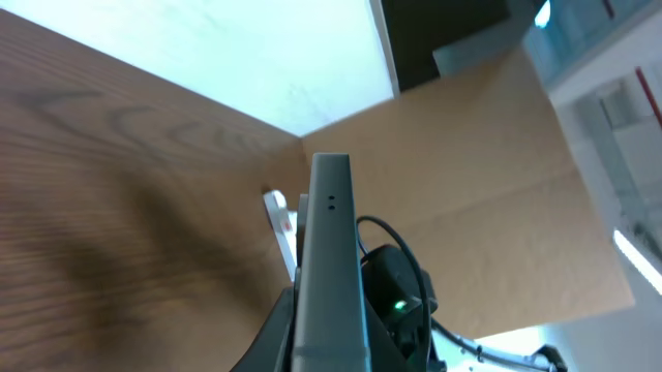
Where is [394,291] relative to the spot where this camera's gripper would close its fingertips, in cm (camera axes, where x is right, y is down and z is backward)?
(5.3, 5.5, -18.9)

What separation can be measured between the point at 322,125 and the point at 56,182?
879mm

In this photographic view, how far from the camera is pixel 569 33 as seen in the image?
2.822 m

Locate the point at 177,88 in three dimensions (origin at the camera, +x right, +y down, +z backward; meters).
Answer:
(-0.275, -0.173, -0.589)

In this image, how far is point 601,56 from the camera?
2.454m

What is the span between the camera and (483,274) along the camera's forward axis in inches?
40.25

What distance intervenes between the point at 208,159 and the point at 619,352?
12.222 ft

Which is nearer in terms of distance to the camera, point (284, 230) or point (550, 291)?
point (284, 230)

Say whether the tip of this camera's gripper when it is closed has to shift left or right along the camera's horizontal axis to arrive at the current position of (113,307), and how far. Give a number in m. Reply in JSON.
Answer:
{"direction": "left", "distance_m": 0.225}

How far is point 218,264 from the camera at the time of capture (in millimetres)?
528

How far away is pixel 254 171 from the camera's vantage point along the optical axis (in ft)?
2.521

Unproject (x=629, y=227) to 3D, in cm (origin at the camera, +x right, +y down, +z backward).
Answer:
(268.9, 37.4, -302.3)

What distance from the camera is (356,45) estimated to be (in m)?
0.678

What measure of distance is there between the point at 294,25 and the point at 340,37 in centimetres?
11.7

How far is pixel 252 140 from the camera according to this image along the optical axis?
813 mm

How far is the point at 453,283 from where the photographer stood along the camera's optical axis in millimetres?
1043

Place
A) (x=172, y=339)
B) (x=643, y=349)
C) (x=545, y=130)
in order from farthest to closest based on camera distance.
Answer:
(x=643, y=349)
(x=545, y=130)
(x=172, y=339)

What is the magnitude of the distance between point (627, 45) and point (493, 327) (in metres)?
2.534

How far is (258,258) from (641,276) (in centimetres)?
352.1

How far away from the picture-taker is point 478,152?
3.358 feet

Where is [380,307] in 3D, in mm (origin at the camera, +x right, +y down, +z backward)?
(40, 103, -288)

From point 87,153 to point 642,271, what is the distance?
3.807 meters

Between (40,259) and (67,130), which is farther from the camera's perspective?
(67,130)

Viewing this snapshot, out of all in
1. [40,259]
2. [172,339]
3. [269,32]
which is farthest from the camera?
[269,32]

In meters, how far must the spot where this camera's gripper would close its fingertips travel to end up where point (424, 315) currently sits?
0.233

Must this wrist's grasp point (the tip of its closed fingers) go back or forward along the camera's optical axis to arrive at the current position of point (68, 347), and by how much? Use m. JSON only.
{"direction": "forward", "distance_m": 0.195}

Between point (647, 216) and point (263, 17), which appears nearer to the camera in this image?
point (263, 17)
